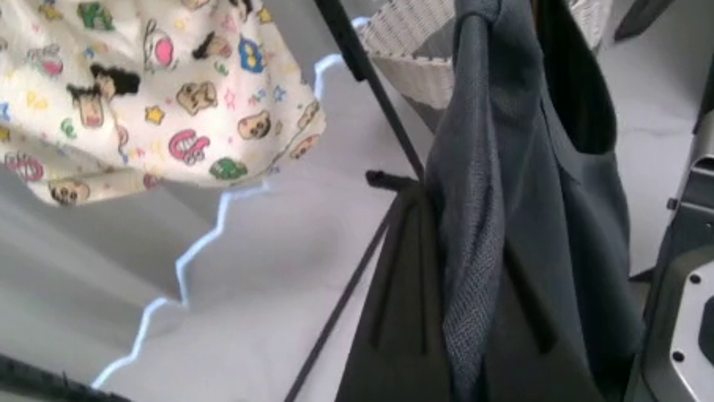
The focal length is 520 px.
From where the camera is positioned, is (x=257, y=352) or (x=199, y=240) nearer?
(x=257, y=352)

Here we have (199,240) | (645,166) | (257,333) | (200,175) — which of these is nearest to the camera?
(200,175)

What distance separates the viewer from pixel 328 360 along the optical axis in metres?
1.220

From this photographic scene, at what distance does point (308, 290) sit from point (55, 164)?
74.1 cm

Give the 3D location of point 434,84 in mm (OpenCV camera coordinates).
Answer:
(156, -231, 1011)

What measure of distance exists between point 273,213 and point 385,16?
68.3cm

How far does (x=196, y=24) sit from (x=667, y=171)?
1.069 meters

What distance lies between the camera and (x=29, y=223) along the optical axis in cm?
121.4

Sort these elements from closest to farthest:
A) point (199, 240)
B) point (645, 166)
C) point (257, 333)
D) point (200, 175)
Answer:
1. point (200, 175)
2. point (645, 166)
3. point (257, 333)
4. point (199, 240)

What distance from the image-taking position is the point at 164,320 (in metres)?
1.478

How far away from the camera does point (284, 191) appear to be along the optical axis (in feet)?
5.223

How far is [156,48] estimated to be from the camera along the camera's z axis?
24.42 inches

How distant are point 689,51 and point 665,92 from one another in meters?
0.165

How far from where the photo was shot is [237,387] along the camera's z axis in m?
1.277

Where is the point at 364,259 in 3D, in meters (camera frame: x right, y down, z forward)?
(0.024, 0.154, 1.328)

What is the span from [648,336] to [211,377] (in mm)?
1183

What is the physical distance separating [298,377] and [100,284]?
0.597 metres

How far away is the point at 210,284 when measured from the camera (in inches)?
58.75

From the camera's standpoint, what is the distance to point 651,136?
120.6 cm

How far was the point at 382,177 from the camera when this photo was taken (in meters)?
1.435

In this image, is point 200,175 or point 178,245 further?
point 178,245

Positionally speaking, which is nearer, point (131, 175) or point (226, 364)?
point (131, 175)

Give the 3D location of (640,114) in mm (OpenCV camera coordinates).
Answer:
(728, -222, 1251)
